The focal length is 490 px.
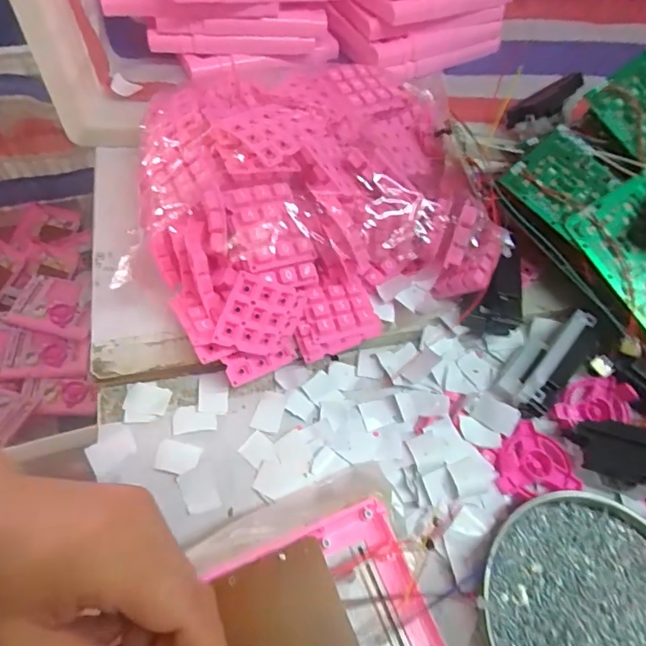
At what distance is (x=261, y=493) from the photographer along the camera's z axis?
31.9cm

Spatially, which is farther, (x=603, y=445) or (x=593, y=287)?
(x=593, y=287)

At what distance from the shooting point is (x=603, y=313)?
14.80 inches

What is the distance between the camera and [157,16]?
0.45 meters

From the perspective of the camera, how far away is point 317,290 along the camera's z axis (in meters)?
0.36

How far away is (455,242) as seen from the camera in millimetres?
354

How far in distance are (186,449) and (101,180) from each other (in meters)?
0.28

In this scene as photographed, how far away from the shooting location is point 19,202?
1212mm

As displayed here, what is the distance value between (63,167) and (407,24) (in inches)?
38.52

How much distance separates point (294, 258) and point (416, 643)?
0.23 metres

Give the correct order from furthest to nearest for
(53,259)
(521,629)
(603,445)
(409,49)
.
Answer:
(53,259) > (409,49) > (603,445) > (521,629)

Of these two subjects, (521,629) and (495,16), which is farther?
(495,16)

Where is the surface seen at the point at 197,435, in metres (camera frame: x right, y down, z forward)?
(-0.086, 0.077, 0.335)

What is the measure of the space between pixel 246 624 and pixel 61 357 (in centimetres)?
91.5

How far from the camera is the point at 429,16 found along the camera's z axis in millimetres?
486

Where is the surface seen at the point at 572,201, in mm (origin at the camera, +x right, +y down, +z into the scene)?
(192, -93, 377)

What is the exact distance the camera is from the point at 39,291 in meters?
1.03

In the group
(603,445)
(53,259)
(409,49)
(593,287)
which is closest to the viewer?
(603,445)

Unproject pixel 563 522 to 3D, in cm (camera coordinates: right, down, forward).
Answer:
(15.6, 13.0, 31.9)

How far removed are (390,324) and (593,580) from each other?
20.9 cm

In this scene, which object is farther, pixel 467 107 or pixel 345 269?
pixel 467 107

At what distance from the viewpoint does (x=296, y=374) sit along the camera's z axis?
1.195 feet

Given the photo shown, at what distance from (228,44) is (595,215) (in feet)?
1.22
